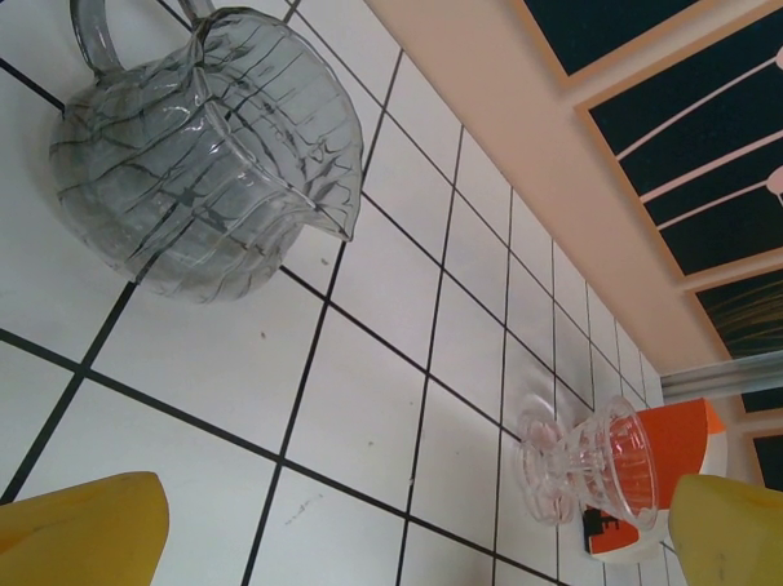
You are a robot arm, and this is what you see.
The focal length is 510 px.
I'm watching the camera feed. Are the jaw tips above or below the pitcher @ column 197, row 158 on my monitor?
Below.

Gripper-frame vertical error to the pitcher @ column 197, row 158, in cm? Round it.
Up: 4 cm.

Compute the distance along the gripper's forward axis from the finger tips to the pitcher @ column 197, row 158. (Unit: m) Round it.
0.11 m.

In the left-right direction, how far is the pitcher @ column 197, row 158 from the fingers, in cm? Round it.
Left: 8 cm.

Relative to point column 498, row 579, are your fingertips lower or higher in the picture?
Higher.

